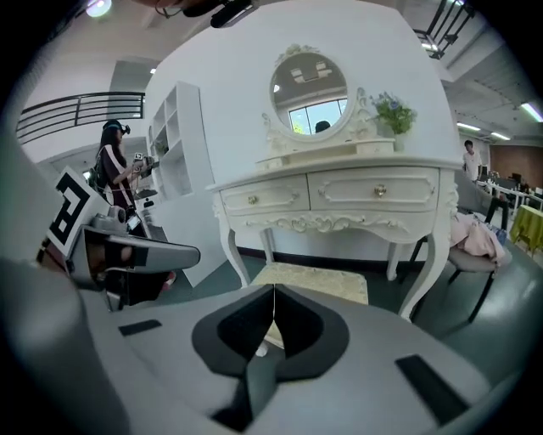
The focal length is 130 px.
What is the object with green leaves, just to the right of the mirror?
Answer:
A potted plant
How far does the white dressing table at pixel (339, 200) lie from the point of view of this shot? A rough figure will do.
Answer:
35 centimetres
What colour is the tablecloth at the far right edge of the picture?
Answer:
Yellow-green
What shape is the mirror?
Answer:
The mirror is oval.
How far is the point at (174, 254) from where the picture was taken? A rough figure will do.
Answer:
11 centimetres
